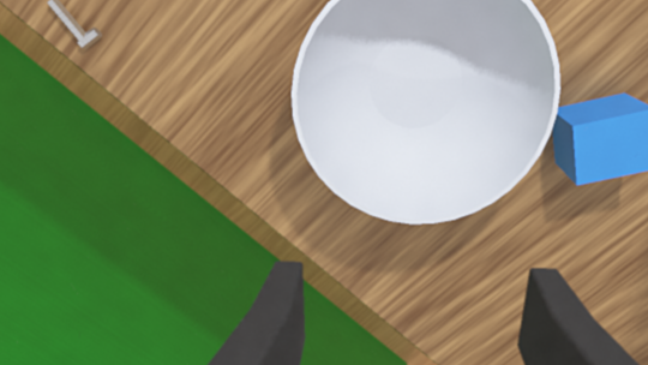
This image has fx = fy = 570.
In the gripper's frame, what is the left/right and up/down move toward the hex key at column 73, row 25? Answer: Left by 21.0 centimetres / up by 2.7 centimetres
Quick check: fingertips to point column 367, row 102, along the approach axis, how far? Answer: Approximately 29.3 centimetres
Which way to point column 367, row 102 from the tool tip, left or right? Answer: Left
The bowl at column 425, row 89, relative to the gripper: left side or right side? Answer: Right
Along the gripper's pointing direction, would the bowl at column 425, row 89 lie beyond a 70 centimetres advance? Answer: Nope
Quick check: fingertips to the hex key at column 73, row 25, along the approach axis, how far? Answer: Approximately 28.3 centimetres
